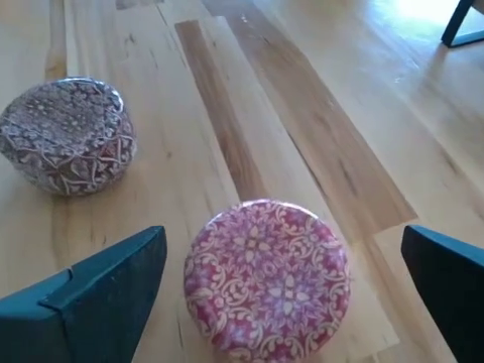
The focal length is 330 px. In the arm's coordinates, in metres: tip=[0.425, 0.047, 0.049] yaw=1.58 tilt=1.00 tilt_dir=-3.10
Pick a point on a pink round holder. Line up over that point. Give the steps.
Pink round holder: pixel (268, 280)
Spot straight below the gripper: (291, 261)
Gap right in the picture: about -0.009 m
Gap up in the picture: about -0.008 m
Picture right, in the arm's axes = (cos(yaw), sin(yaw)) = (cos(1.58), sin(1.58)) = (-0.009, 1.000)
Picture up, in the arm's axes = (-sin(yaw), cos(yaw)) = (-1.000, -0.009)
Move = gap right * picture right + gap up * picture up = -0.009 * (-0.009, 1.000) + (-0.008) * (-1.000, -0.009) = (0.008, -0.009) m
Goal = tip + move = (0.425, 0.047) + (0.008, -0.009) = (0.433, 0.038) m
Distance to move = sqrt(0.008^2 + (-0.009)^2) = 0.012 m
Lined up to begin with (within 0.02 m)? 0.012 < 0.02, so yes
